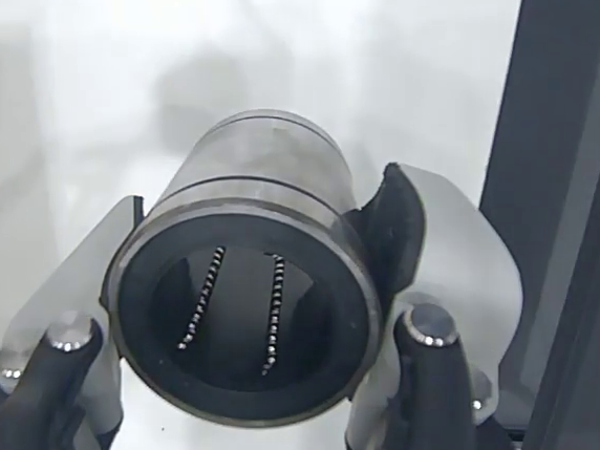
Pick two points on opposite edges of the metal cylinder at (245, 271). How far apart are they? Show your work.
Real size ≈ 5.0 cm
Endpoints: (107, 303), (361, 246)
Size in the image = sqrt((361 - 107)^2 + (303 - 246)^2) = 260 px
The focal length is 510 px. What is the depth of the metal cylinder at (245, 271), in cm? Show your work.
Depth = focal length * real size / size in the image = 510 * 5.0 / 260 = 9.8 cm
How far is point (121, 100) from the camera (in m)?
0.200
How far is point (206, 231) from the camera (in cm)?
9.3
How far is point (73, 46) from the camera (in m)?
0.194
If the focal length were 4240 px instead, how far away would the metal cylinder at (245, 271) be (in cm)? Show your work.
Depth = focal length * real size / size in the image = 4240 * 5.0 / 260 = 81.5 cm
